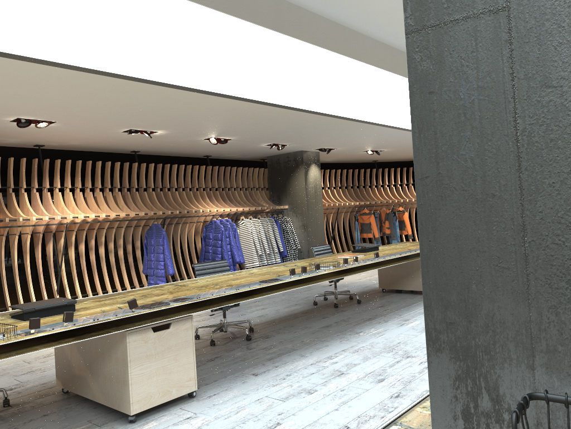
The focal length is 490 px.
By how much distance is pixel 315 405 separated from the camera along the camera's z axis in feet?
11.4

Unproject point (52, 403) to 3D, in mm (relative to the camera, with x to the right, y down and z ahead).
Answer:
(-1818, 1536, 3851)

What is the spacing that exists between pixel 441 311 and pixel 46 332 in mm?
2624

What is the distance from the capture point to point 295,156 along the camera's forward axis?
11.3m

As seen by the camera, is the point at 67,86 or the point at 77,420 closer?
the point at 77,420

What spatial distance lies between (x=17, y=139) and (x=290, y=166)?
569 centimetres

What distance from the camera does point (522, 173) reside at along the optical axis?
89 centimetres

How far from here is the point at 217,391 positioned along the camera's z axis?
12.7ft

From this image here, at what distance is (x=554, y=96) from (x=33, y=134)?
7.78m

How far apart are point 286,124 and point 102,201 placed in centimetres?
361

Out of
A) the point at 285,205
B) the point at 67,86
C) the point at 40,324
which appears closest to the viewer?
the point at 40,324

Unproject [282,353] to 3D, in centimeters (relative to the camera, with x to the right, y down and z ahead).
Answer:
(-3, 144, 484)

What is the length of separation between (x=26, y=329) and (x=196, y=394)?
4.55 feet

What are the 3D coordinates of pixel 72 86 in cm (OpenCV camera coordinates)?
(-214, -120, 499)

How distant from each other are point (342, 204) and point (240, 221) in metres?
3.39

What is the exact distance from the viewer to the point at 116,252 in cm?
1643

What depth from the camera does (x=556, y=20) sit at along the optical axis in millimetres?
844

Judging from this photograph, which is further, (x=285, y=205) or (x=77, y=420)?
(x=285, y=205)

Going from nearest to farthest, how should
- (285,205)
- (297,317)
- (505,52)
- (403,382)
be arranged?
(505,52), (403,382), (297,317), (285,205)

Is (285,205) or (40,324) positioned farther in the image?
(285,205)

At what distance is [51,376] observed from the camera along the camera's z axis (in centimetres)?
455

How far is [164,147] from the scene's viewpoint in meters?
9.41

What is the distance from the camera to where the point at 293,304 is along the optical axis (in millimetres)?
7408
